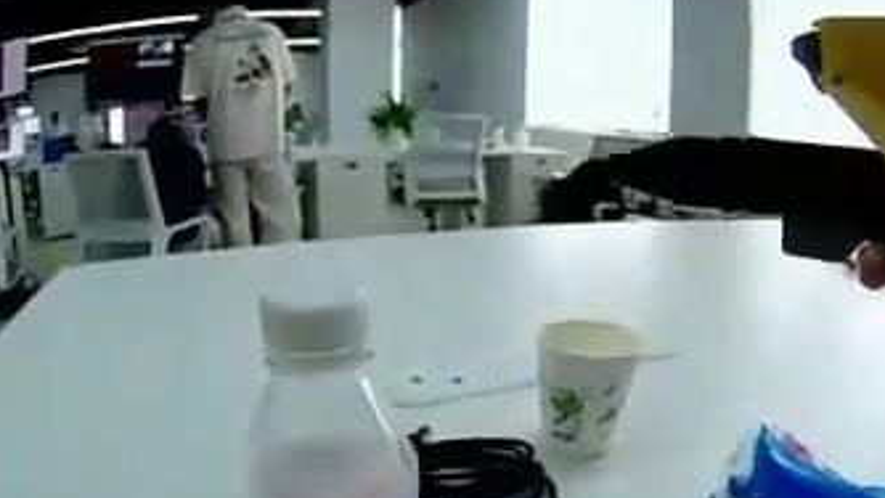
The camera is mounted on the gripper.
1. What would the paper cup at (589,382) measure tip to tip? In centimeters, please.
Roughly 9.6 cm at its longest.
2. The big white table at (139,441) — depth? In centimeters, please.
That's 37.3 cm.
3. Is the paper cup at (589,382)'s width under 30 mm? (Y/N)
N
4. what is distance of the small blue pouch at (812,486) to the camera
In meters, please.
Approximately 0.277 m.
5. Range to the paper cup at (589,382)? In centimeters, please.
It's 34.9 cm away.
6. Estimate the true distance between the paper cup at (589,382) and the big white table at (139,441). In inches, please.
Around 12.9 in.
